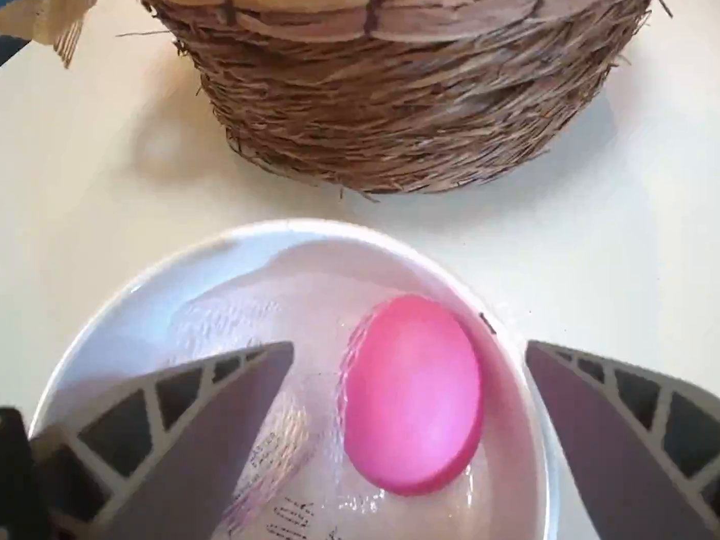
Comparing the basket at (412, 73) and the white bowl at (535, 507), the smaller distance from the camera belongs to the white bowl.
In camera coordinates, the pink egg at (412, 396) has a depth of 4.8 inches.
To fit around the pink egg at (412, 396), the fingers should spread 1.5 inches.
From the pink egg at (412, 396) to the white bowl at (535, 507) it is 1.5 inches.
